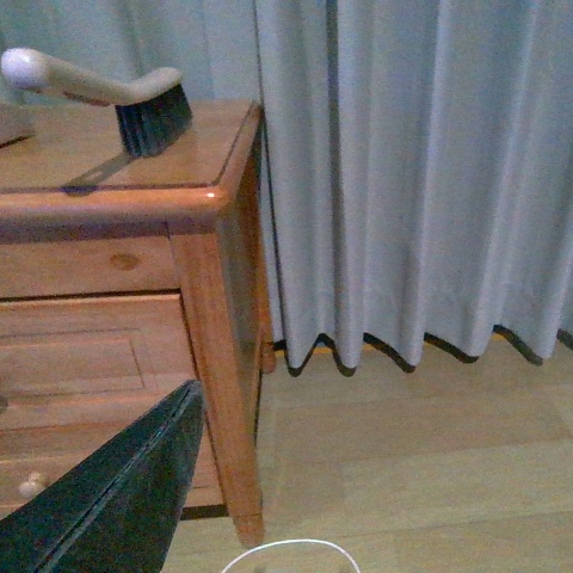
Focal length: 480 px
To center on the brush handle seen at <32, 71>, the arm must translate left.
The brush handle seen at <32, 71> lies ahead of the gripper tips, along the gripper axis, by 24.5 centimetres.
